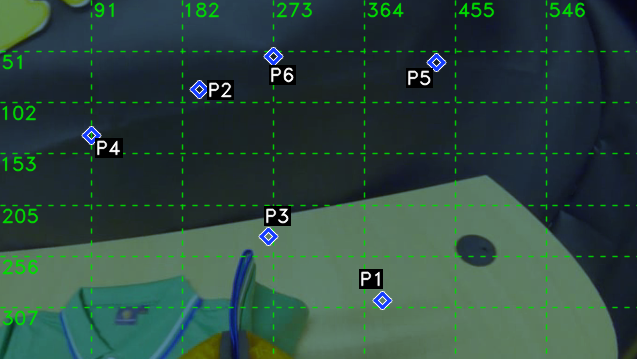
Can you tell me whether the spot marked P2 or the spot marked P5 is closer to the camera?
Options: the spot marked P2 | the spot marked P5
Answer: the spot marked P2
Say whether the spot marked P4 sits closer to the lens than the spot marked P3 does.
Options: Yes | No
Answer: Yes
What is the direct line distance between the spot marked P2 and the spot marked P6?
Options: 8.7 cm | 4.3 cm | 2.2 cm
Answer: 8.7 cm
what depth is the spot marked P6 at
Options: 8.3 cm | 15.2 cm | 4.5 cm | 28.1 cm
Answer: 28.1 cm
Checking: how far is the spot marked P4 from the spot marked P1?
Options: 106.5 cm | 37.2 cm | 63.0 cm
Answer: 37.2 cm
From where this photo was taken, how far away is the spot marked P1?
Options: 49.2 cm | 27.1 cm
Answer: 27.1 cm
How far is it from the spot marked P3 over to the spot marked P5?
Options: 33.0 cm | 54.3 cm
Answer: 33.0 cm
